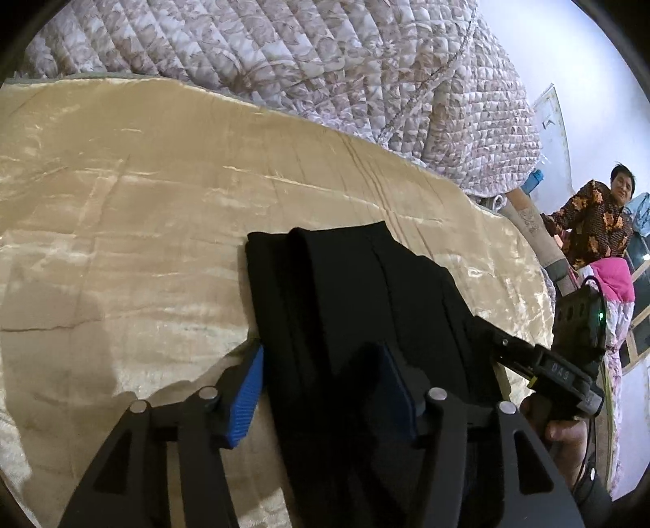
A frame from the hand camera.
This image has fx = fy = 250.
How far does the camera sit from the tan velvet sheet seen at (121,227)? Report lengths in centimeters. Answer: 11 cm.
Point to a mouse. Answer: I can't answer that: there isn't a mouse in the photo.
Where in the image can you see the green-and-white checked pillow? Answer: I can't find the green-and-white checked pillow in this picture.
